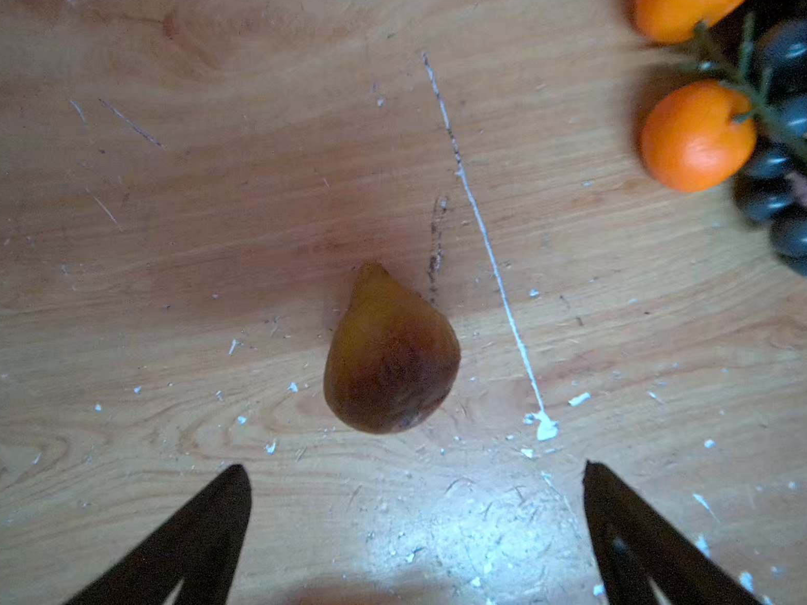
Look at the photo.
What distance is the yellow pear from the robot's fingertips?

roughly 4 centimeters

